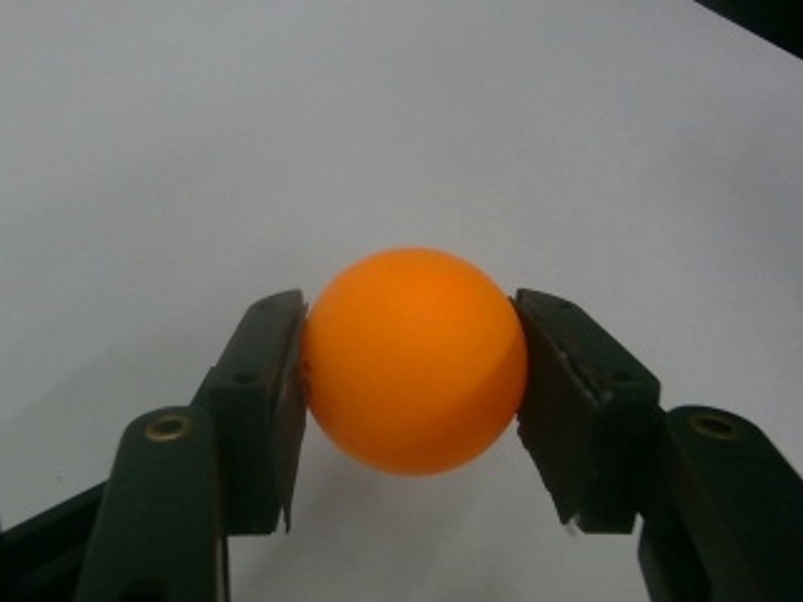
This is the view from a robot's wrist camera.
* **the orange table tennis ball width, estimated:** 3 centimetres
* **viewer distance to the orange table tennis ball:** 7 centimetres
